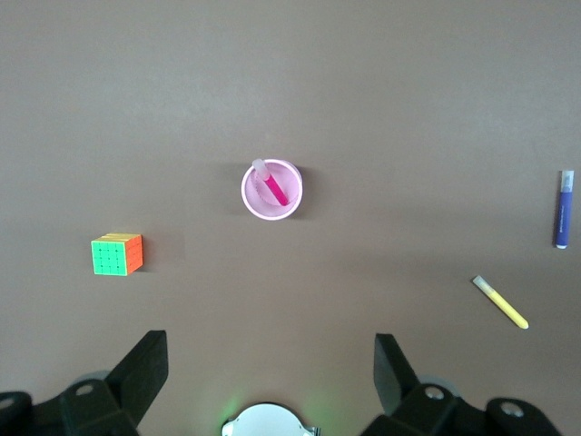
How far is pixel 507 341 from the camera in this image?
0.64m

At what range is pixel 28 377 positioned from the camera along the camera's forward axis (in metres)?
0.72

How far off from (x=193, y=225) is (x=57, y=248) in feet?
0.90

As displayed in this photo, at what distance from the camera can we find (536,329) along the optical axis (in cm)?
63.4

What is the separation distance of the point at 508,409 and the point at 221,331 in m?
0.63

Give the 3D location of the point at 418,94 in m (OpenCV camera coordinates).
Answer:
(0.203, -0.207, 0.568)

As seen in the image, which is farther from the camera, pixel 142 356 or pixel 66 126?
pixel 66 126

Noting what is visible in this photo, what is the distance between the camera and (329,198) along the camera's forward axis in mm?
611

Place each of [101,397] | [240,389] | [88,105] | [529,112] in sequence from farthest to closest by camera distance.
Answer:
1. [240,389]
2. [88,105]
3. [529,112]
4. [101,397]

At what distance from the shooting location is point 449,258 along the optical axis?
2.030 feet

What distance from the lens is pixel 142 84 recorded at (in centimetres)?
59.3

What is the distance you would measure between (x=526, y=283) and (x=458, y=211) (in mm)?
184

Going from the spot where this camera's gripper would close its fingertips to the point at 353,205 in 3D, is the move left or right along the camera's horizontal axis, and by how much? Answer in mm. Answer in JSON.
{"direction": "right", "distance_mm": 115}

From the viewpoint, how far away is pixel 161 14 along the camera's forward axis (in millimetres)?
568

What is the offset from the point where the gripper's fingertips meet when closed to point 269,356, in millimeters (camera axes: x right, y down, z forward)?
(-36, 198, 516)

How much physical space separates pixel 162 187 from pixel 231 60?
24.8 cm

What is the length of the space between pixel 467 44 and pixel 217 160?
44.5 cm

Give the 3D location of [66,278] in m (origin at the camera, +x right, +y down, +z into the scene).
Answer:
(-0.438, 0.109, 0.674)

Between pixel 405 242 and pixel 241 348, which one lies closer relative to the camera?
pixel 405 242

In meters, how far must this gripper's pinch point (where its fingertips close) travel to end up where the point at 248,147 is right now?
0.48

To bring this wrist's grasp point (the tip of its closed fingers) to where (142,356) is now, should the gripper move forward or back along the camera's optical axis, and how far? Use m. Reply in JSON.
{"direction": "back", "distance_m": 0.036}

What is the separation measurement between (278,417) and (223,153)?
1.694 feet

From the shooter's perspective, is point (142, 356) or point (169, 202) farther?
point (169, 202)

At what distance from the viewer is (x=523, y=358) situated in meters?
0.65

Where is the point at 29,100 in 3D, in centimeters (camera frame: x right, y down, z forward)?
(-46.1, -21.3, 61.1)

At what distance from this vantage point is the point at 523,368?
2.135ft

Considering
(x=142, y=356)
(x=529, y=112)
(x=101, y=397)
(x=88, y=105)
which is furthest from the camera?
(x=88, y=105)
